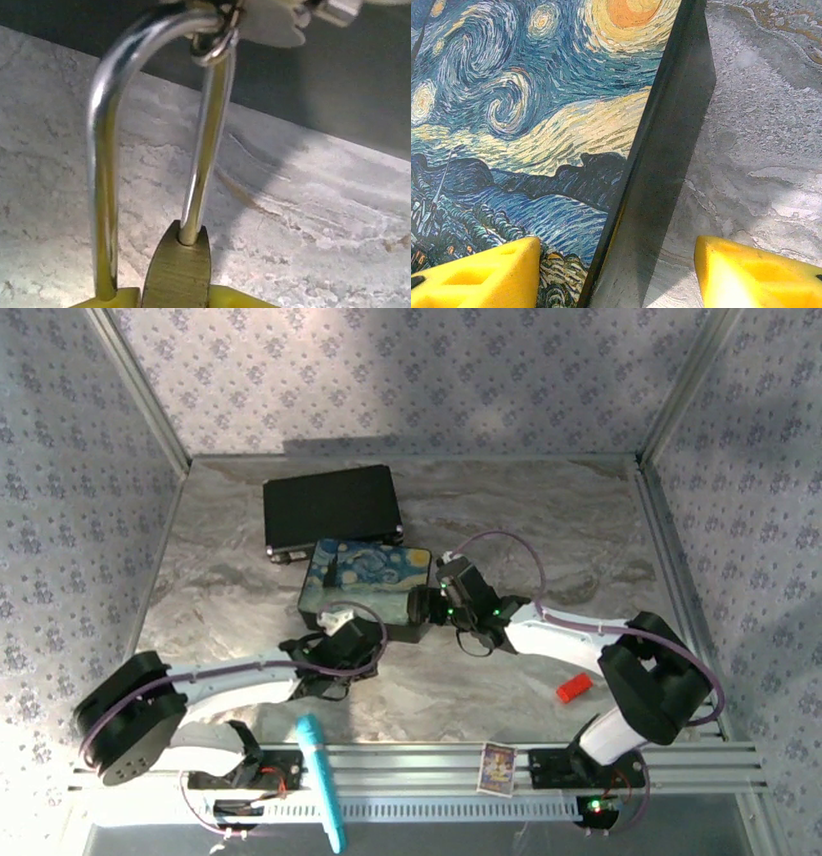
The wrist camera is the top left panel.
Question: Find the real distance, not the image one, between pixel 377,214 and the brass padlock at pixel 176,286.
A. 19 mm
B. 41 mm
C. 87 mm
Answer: C

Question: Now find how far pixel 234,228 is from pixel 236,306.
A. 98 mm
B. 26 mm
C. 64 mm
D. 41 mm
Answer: D

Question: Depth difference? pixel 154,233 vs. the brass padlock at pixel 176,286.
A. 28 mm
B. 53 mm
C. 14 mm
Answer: A

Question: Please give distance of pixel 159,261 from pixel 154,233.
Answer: 25 mm

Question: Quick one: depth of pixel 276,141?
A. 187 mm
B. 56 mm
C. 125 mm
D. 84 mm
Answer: C

